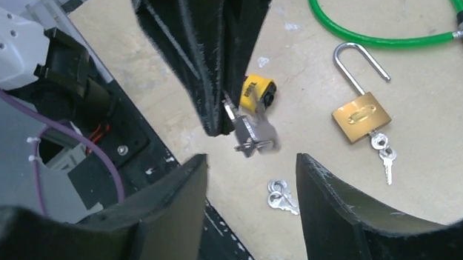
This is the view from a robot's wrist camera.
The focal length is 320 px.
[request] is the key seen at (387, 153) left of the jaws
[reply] No
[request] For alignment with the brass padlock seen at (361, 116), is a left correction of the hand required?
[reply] No
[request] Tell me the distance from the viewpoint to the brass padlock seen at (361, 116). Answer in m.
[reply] 0.389
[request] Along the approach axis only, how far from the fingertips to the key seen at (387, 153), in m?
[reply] 0.137
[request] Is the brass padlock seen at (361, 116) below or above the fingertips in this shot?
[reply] Above
